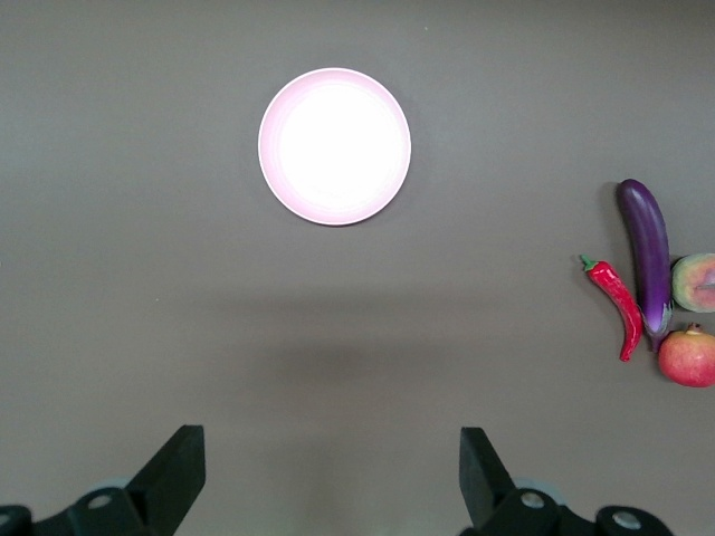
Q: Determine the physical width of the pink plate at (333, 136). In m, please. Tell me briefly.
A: For the pink plate at (333, 136), the width is 0.198 m.
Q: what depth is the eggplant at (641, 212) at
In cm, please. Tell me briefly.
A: Measured from the camera, the eggplant at (641, 212) is 56.3 cm away.
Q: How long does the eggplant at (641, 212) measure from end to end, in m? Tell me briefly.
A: The estimated length of the eggplant at (641, 212) is 0.224 m.
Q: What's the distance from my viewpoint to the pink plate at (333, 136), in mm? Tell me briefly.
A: The camera is separated from the pink plate at (333, 136) by 572 mm.
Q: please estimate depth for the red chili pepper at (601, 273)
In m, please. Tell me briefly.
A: The red chili pepper at (601, 273) is at a depth of 0.590 m.
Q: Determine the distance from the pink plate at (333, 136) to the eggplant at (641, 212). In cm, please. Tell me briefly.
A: The distance separating the pink plate at (333, 136) and the eggplant at (641, 212) is roughly 41.7 cm.
